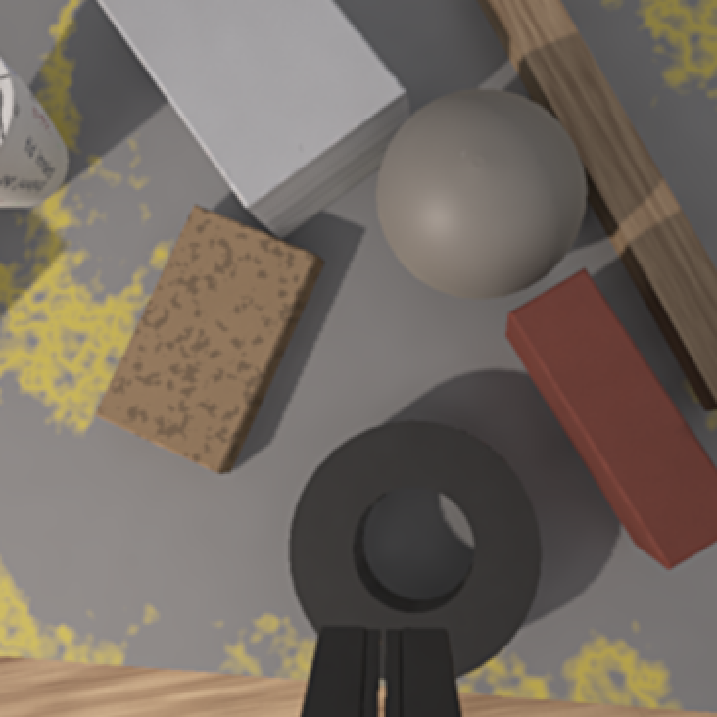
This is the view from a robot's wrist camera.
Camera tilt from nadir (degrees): 11
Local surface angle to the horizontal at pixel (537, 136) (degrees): 38
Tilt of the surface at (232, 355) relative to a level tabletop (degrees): 0
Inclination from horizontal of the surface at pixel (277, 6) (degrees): 0
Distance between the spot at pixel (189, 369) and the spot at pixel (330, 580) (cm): 7
